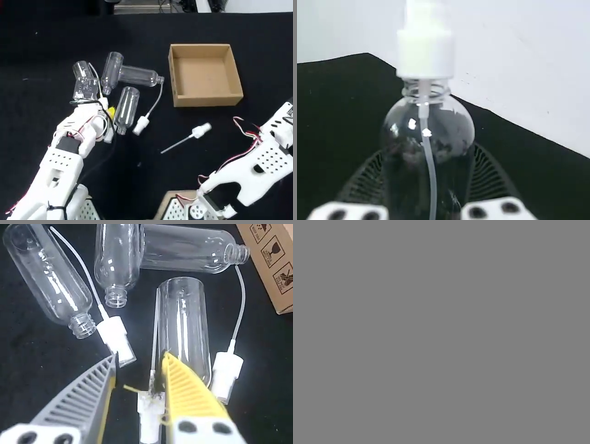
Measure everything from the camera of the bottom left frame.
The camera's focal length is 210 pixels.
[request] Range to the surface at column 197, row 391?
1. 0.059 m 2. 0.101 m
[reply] 2.
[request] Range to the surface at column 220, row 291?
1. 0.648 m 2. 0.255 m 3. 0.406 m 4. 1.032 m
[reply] 2.
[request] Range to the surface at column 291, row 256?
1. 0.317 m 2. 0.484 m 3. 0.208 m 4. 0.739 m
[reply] 3.
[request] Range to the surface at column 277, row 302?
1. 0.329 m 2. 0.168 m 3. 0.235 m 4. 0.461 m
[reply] 3.
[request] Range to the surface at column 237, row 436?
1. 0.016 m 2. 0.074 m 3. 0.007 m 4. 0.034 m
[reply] 2.
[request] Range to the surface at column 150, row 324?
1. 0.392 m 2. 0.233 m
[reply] 2.
